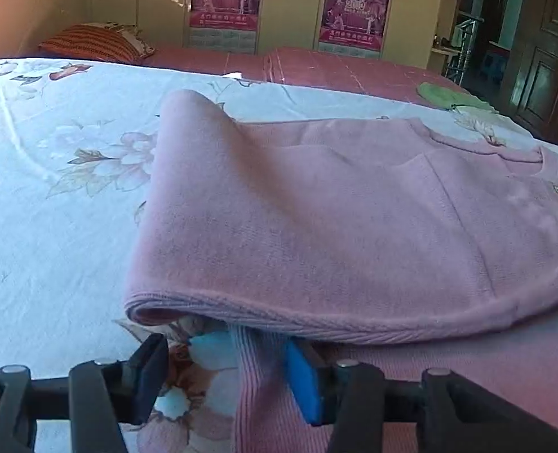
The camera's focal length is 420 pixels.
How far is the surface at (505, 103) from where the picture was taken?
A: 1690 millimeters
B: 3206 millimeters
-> B
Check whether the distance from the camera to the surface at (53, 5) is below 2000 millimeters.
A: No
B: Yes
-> B
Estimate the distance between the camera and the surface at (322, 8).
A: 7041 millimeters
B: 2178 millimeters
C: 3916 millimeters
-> B
